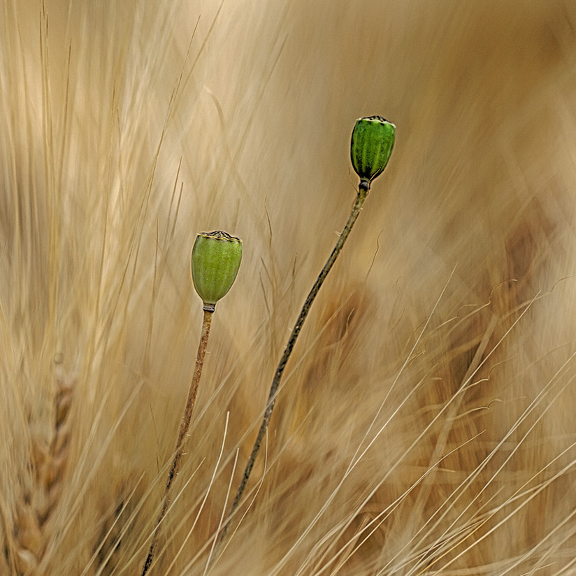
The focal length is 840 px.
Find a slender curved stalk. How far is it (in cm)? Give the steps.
Position in the image: (286, 352)
Opposite edges: (215, 545), (364, 179)
Size in pixels = sqrt((364 - 215)^2 + (545 - 179)^2) = 395 px
True size: about 8.4 cm
Depth = focal length * true size / size in pixels = 840 * 8.4 / 395 = 17.9 cm
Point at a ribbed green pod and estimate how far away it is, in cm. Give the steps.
Position in the image: (214, 265)
Opposite edges: (210, 305), (219, 230)
Size in pixels = sqrt((219 - 210)^2 + (305 - 230)^2) = 76 px
True size: about 1.6 cm
Depth = focal length * true size / size in pixels = 840 * 1.6 / 76 = 17.7 cm
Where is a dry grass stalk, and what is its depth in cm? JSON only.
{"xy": [40, 492], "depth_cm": 23.6}
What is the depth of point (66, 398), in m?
0.237
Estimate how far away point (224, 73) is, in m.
0.272
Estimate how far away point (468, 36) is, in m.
0.301
